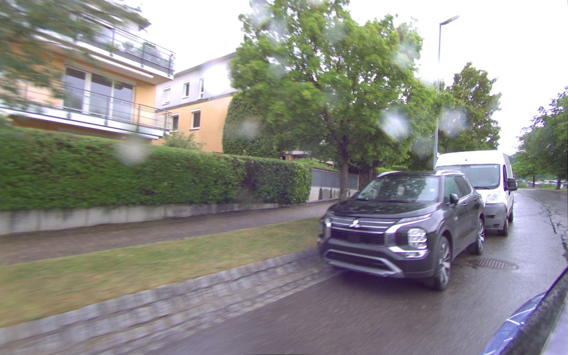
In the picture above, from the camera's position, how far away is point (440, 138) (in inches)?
577

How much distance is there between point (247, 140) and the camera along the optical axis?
15744 millimetres

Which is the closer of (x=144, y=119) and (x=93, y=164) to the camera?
(x=93, y=164)

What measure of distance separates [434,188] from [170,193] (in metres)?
7.15

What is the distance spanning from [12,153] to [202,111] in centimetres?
1505

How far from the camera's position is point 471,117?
14139 millimetres

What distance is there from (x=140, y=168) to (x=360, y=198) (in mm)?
6012

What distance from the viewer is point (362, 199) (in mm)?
5310

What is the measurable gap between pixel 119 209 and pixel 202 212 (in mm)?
2727

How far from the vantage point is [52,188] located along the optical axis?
6.87 m

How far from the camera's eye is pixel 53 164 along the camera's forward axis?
22.2 feet

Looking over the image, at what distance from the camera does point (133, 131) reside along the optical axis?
13258 millimetres

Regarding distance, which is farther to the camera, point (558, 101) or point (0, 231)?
point (558, 101)

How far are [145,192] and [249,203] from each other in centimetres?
414

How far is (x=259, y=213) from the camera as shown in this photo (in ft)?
36.3

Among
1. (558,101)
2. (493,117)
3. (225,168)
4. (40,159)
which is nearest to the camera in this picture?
(40,159)

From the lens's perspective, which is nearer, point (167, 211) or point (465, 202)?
point (465, 202)

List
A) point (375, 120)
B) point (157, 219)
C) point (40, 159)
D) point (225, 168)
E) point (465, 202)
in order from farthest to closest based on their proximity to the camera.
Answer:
point (225, 168) → point (157, 219) → point (40, 159) → point (375, 120) → point (465, 202)

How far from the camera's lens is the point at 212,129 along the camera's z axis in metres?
20.1

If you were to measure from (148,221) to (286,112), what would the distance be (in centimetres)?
587

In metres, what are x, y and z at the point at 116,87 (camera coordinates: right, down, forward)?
(-2.28, -1.17, 4.10)

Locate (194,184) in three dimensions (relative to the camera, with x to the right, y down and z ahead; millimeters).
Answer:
(-2759, 319, 9470)

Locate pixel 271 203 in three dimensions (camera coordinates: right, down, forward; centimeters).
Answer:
(-38, 126, 1297)
